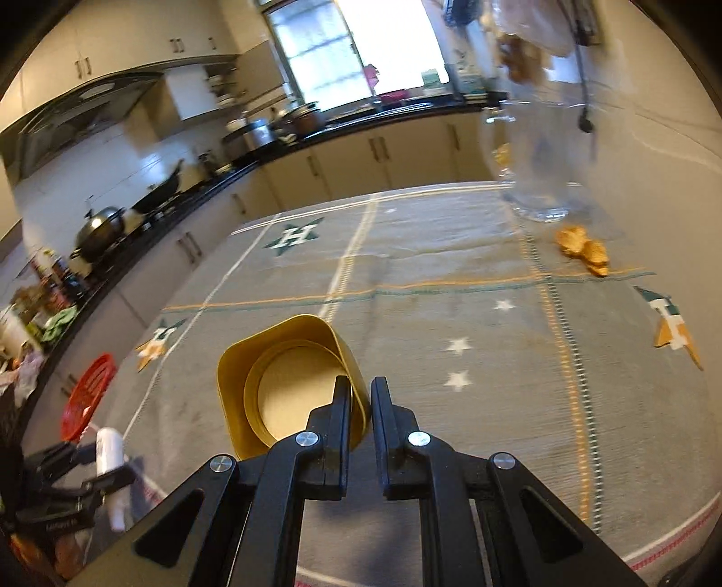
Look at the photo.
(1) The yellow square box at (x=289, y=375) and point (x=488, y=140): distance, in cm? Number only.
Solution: 36.8
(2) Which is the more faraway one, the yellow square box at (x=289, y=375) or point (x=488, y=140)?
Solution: point (x=488, y=140)
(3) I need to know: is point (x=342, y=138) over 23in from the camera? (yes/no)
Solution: Yes.
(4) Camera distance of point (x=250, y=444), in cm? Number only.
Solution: 12.0
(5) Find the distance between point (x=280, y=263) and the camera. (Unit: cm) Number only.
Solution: 37.3
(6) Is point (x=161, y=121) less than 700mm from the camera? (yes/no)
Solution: No.
